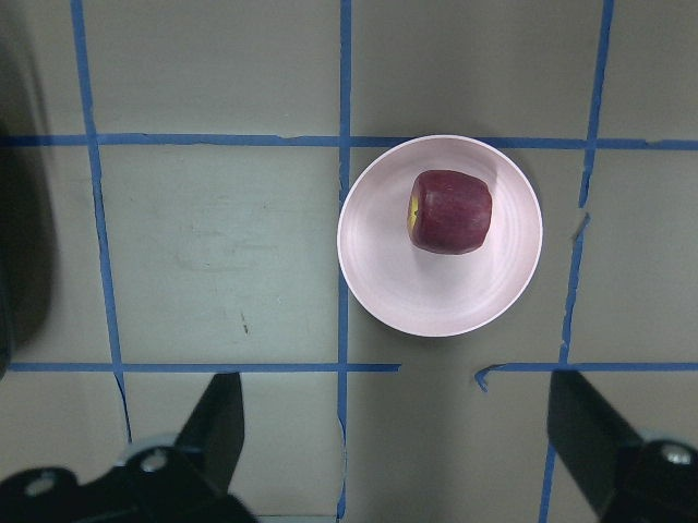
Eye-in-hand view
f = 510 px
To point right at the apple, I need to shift 6cm right and 2cm up.
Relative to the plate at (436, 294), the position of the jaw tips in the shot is lower.
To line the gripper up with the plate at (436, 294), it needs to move 6cm right.
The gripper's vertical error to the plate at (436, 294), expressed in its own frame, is 7cm down.
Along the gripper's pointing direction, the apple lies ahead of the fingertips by 28cm.
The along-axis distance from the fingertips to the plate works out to 36cm.
